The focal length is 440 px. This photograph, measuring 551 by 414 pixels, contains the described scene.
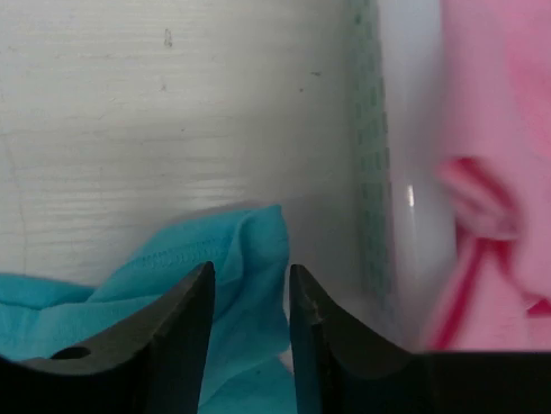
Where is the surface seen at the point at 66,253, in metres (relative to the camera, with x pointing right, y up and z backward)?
(-0.081, -0.018, -0.169)

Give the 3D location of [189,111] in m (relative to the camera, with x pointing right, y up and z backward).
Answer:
(-0.035, 0.038, -0.180)

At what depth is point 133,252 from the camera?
0.17m

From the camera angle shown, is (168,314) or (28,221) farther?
(28,221)

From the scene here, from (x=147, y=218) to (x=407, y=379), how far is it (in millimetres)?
150

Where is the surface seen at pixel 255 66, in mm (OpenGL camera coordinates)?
(-8, 58, -186)

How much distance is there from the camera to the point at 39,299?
164 mm

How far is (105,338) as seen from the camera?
8.4cm

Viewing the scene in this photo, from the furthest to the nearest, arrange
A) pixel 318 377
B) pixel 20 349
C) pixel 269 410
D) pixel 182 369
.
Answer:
pixel 269 410 → pixel 20 349 → pixel 182 369 → pixel 318 377

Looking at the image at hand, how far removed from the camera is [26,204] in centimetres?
16.5

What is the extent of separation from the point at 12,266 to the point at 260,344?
10.0 centimetres

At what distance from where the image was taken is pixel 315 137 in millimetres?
193

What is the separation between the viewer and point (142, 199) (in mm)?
176

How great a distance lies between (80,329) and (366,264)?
11.8 cm

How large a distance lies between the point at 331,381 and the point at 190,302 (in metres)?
0.05

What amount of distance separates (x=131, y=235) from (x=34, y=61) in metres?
0.07

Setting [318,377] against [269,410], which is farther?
[269,410]

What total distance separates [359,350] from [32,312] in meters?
0.14

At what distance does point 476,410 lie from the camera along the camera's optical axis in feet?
0.10

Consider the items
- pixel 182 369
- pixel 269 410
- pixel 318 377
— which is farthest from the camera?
pixel 269 410

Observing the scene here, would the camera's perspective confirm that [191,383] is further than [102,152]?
No

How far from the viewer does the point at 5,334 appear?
0.518 ft

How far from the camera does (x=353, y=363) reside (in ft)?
0.23
